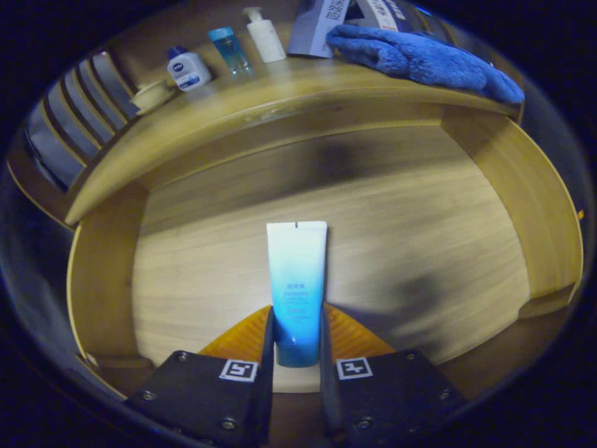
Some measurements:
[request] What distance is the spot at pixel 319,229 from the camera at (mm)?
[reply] 151 mm
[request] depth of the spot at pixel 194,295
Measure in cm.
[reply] 17.5 cm
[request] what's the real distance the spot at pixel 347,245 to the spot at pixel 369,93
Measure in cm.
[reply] 13.9 cm
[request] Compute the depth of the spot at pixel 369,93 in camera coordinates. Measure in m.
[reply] 0.096 m
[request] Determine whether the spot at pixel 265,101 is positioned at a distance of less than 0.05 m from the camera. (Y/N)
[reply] N
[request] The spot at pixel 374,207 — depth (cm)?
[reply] 18.6 cm
